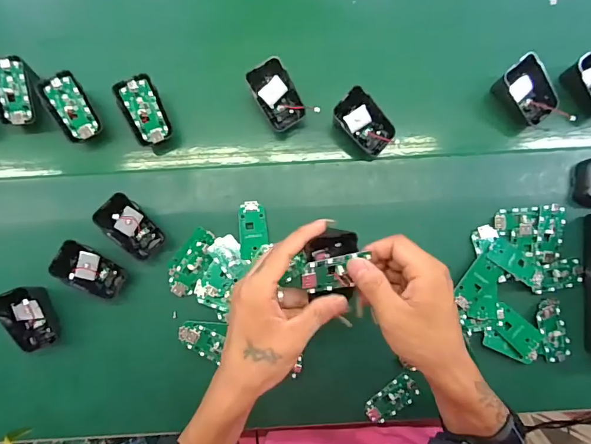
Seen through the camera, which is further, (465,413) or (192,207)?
(192,207)

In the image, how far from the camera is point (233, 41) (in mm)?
534

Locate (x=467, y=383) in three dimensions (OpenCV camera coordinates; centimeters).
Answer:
(13.9, 13.1, 30.5)

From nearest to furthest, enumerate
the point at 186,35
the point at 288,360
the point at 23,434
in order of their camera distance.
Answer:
1. the point at 288,360
2. the point at 23,434
3. the point at 186,35

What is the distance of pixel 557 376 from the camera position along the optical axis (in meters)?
0.431

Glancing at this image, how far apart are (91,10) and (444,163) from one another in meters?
0.454

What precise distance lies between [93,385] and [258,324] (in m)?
0.265

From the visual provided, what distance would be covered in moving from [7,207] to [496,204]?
56.0 centimetres

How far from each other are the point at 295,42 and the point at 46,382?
501 millimetres

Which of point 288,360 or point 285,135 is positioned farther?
point 285,135

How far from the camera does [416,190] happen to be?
0.455 m

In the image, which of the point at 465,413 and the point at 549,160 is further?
the point at 549,160

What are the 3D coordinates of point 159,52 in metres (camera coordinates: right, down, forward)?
(-0.166, -0.202, 0.518)

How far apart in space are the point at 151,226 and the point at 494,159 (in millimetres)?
396

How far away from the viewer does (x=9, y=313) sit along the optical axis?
42.3 cm

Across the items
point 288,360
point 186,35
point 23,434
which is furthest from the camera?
point 186,35

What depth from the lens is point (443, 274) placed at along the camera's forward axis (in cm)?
30.7

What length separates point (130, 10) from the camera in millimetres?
520

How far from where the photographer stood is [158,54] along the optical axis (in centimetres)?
51.8

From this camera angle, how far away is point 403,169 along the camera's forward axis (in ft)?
1.513

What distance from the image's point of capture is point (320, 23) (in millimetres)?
544

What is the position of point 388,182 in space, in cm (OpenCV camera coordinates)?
(10.6, -4.2, 45.6)

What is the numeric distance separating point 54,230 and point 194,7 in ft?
1.053
